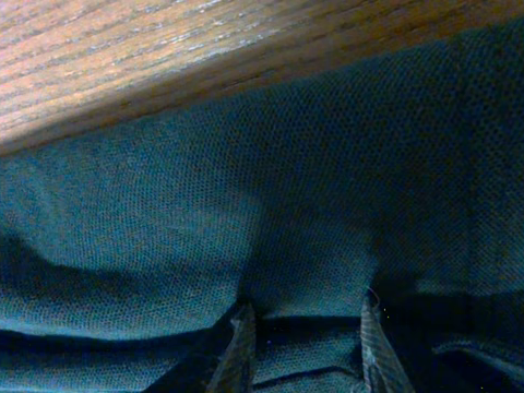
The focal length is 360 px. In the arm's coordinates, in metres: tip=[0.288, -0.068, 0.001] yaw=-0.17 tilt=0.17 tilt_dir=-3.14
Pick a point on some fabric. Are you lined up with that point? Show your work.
Fabric: at (409, 175)
Spot straight below the gripper: (306, 316)
Error right in the picture ≈ 0.022 m
Error up in the picture ≈ 0.043 m
Picture right, in the arm's axes = (cos(yaw), sin(yaw)) = (cos(-0.17), sin(-0.17)) = (0.986, -0.169)
Picture up, in the arm's axes = (-sin(yaw), cos(yaw)) = (0.169, 0.986)
Move = error right · picture right + error up · picture up = 0.022 · (0.986, -0.169) + 0.043 · (0.169, 0.986) = (0.029, 0.039) m
Goal = tip + move = (0.288, -0.068) + (0.029, 0.039) = (0.317, -0.029) m
Distance to move = √(0.029² + 0.039²) = 0.049 m
Lined up (within 0.02 m)? 0.049 ≥ 0.02, so no
